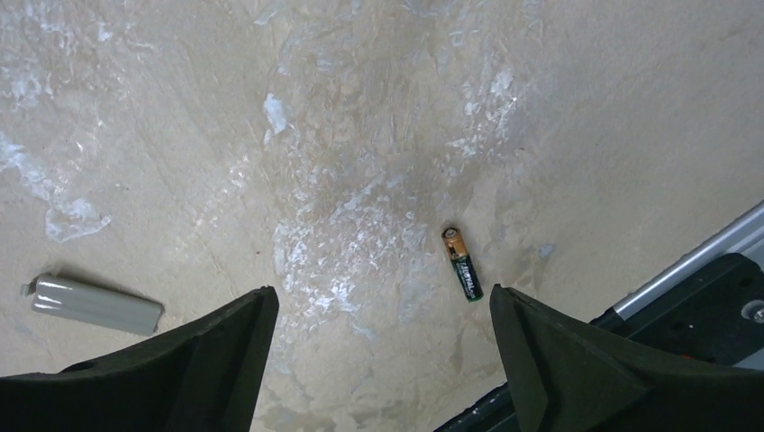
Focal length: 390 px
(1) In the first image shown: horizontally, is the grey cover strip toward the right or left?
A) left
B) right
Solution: A
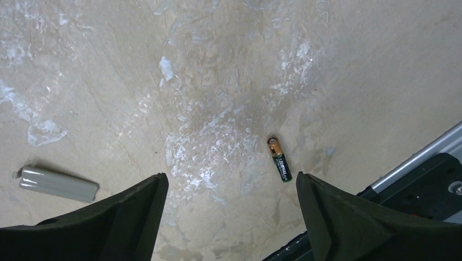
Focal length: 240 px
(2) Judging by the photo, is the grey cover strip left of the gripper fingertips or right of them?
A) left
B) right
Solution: A
